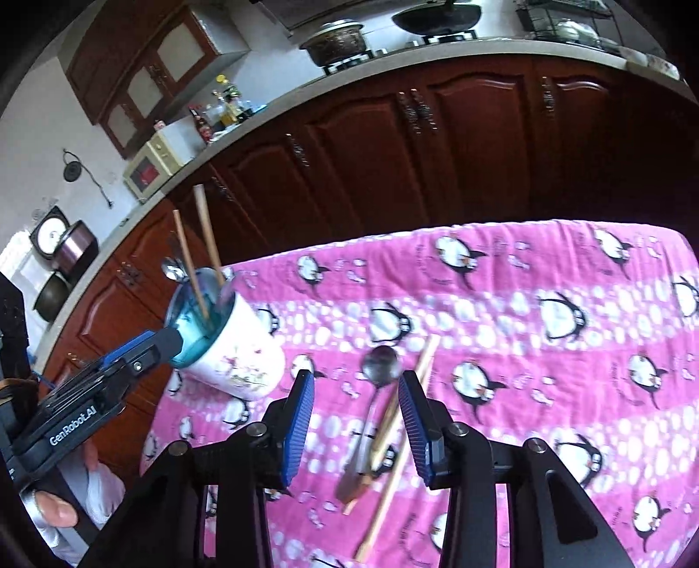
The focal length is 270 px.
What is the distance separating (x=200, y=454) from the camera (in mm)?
65

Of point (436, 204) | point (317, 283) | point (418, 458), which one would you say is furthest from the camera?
point (436, 204)

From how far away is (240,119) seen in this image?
870 millimetres

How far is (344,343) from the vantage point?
31.5 centimetres

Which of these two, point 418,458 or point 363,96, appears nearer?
point 418,458

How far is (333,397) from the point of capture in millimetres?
275

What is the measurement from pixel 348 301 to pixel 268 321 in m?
0.136

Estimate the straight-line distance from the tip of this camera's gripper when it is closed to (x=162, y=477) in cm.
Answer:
9.6

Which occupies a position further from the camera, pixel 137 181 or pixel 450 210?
pixel 137 181

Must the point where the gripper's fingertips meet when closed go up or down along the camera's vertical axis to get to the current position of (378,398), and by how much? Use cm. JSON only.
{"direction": "down", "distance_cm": 5.0}

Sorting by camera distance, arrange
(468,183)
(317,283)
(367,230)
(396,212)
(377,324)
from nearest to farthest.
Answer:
(377,324)
(317,283)
(468,183)
(396,212)
(367,230)

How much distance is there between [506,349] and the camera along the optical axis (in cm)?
22.6

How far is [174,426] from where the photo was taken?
1.105 ft

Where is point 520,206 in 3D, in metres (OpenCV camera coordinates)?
(0.593, -0.367, 0.761)

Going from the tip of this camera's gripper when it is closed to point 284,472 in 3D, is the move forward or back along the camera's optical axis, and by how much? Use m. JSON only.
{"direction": "back", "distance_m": 0.066}

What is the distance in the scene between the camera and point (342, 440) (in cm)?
24.0

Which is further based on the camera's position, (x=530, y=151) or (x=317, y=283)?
(x=530, y=151)

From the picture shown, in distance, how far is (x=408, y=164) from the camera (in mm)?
772

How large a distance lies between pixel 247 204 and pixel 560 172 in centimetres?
121.1

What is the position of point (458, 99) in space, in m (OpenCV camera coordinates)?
(0.303, -0.600, 0.547)

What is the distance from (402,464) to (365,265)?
222 millimetres

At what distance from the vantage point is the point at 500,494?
0.497 ft

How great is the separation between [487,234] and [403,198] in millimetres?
699

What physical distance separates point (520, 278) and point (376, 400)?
193 mm

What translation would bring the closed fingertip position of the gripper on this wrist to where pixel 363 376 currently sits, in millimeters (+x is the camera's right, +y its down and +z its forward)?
(10, 33, 147)

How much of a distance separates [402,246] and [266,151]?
2.626 feet

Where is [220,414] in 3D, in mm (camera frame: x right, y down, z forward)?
(-180, 142, 318)
